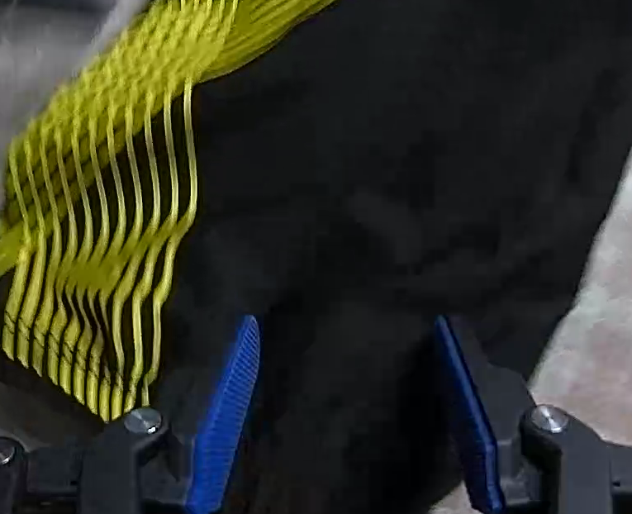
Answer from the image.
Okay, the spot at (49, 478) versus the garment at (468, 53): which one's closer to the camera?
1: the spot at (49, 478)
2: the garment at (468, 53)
1
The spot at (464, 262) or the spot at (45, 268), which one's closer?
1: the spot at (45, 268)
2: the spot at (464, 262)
2
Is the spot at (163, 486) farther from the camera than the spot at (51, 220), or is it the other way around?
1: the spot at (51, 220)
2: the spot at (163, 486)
1
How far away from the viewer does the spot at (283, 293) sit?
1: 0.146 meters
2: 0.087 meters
1
